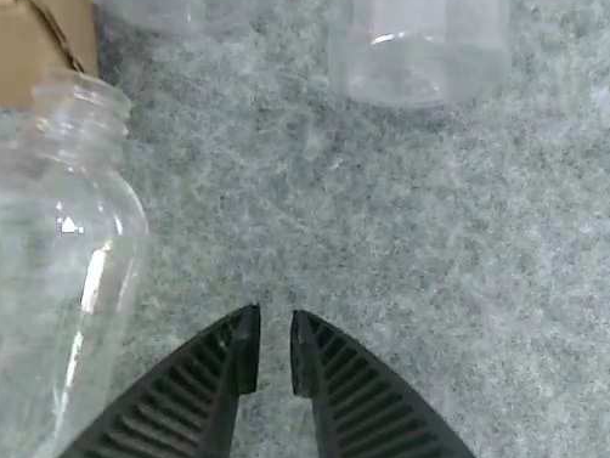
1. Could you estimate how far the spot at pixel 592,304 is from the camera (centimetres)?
15.6 cm
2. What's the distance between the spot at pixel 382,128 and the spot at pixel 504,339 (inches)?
2.7 in
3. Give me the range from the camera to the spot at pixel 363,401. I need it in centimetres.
9.8 cm
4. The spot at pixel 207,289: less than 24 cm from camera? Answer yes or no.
Yes
